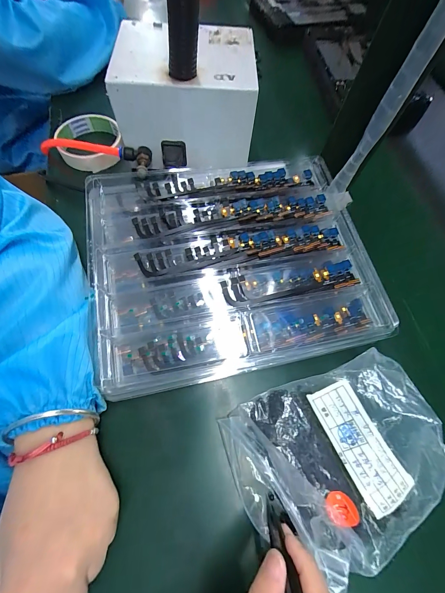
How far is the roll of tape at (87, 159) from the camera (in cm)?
34.8
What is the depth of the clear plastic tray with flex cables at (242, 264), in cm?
26.7
